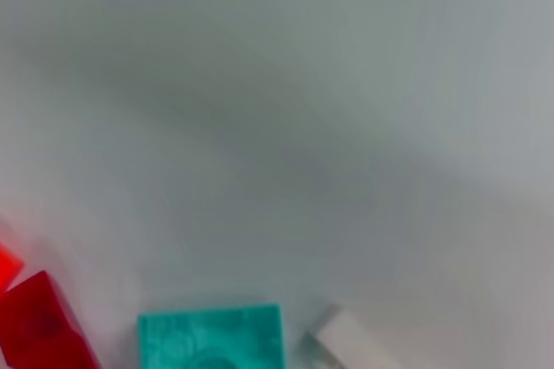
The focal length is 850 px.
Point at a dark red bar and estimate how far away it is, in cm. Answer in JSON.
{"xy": [53, 352], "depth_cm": 18.8}
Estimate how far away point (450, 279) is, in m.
0.198
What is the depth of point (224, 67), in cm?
21.0
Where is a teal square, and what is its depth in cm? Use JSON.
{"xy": [208, 358], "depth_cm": 18.7}
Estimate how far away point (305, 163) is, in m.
0.204
